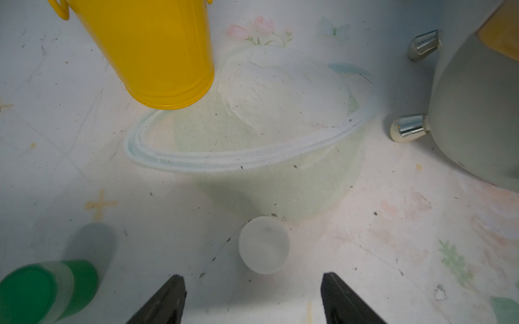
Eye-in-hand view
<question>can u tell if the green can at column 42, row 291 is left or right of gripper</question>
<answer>left</answer>
